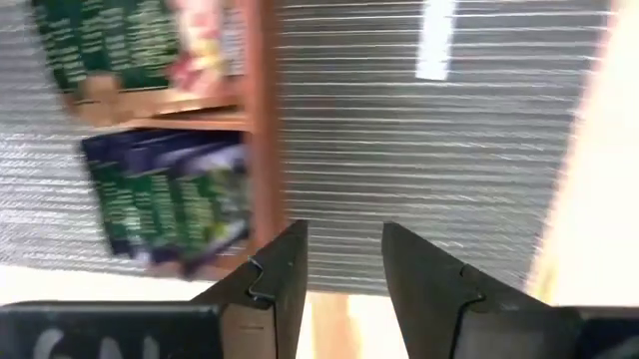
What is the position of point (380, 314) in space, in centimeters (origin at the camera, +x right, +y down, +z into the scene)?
(4.7, 10.7, 26.0)

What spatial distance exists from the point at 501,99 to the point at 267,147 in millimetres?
142

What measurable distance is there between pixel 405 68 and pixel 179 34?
12.4 cm

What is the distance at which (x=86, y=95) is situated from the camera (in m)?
0.140

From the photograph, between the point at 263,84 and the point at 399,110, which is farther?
the point at 399,110

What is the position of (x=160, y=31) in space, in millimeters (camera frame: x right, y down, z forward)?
(-74, -70, 147)

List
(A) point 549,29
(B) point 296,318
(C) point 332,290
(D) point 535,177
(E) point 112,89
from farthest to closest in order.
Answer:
(C) point 332,290, (D) point 535,177, (A) point 549,29, (E) point 112,89, (B) point 296,318

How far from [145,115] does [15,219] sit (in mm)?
203

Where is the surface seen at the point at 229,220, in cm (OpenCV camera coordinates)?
(-5.1, 2.1, 17.7)

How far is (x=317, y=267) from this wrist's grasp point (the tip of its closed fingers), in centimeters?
14.8

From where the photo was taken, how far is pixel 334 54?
19.3 cm

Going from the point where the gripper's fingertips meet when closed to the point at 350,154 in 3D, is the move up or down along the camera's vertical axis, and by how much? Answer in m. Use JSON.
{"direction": "up", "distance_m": 0.038}

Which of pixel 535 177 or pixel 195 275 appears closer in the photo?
pixel 195 275

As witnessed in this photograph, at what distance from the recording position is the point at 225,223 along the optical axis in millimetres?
177

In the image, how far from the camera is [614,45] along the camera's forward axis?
6.92 inches

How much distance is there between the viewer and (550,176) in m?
0.205

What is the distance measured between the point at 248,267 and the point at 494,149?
0.612 ft

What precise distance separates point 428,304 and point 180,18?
16.0 centimetres

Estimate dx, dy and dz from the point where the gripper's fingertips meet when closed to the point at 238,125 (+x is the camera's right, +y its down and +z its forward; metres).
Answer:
(-0.053, -0.049, 0.056)

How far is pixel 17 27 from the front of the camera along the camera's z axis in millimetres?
205

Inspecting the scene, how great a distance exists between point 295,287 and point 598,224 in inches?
9.25

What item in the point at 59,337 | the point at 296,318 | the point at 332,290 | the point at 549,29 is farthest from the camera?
the point at 332,290

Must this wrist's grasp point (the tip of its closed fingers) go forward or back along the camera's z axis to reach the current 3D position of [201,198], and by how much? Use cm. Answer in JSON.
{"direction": "forward", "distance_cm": 5.8}

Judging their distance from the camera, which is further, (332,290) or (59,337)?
(332,290)

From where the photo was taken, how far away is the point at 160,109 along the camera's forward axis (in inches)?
6.16

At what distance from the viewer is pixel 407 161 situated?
21.2 centimetres

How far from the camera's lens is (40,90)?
21.9 cm
